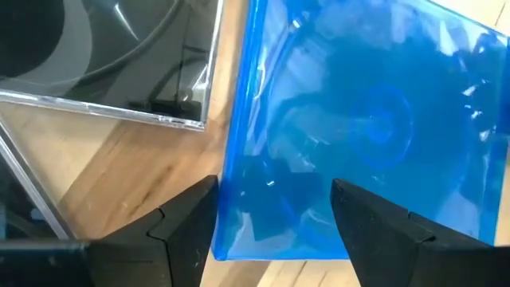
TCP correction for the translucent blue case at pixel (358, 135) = right 37 mm / up 19 mm
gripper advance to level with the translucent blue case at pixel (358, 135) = 16 mm
